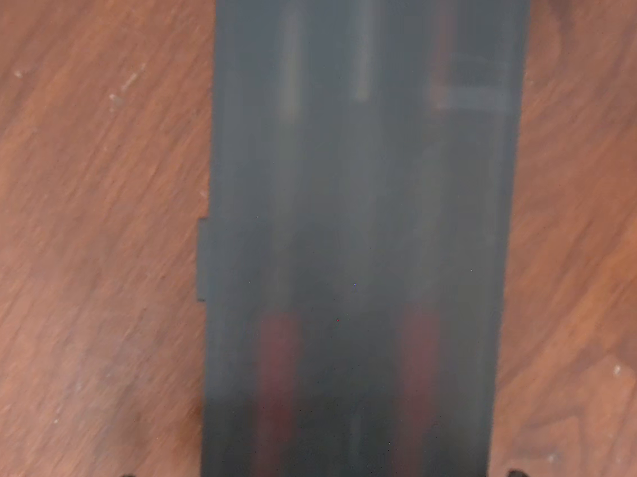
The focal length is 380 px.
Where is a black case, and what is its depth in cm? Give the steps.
Position in the image: (341, 14)
Endpoints: (199, 250), (503, 271)
Size in the image = √((503 - 199)² + (271 - 250)²) = 305 px
Actual size ≈ 8.9 cm
Distance from the camera = focal length × actual size / size in the image = 380 × 8.9 / 305 = 11.1 cm
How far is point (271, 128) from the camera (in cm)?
10.3
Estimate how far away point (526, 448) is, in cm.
12.2
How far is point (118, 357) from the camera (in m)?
0.11
